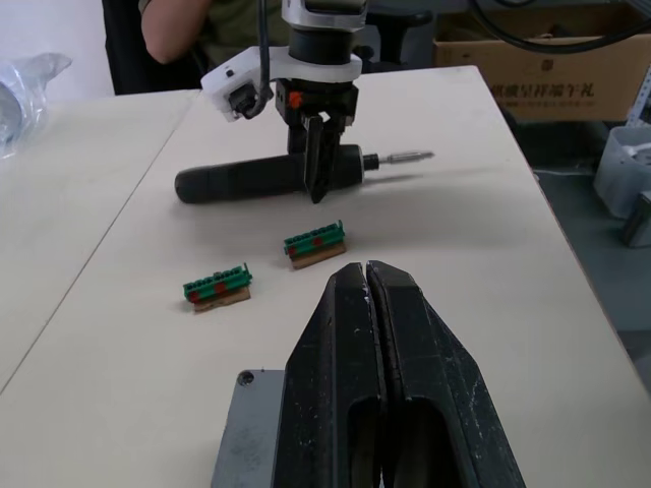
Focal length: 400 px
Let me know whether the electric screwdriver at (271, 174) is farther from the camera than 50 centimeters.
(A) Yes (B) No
B
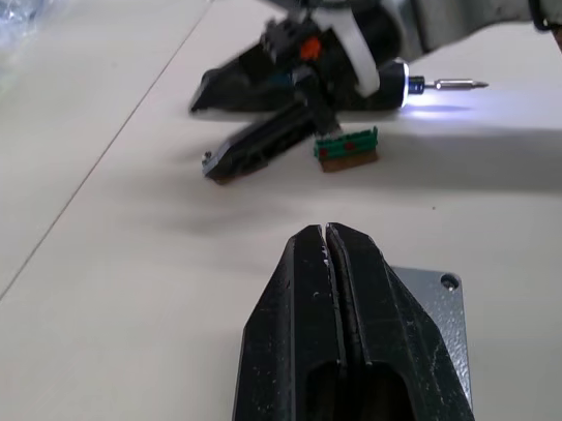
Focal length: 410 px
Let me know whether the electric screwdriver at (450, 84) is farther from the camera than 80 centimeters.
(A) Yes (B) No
B
